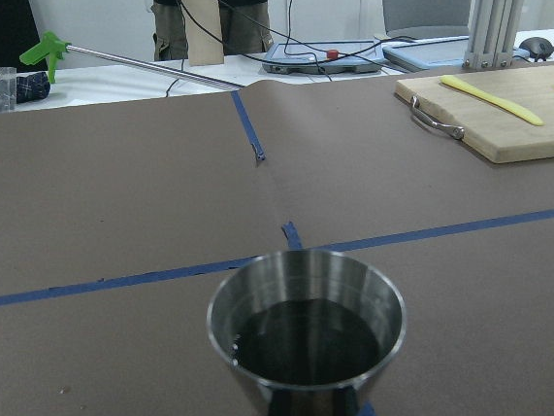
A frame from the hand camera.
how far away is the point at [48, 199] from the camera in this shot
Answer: About 40.5 centimeters from the camera.
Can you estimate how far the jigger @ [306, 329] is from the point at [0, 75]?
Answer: About 92.3 centimeters.
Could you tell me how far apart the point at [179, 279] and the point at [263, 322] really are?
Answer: My estimate is 15.0 centimeters.
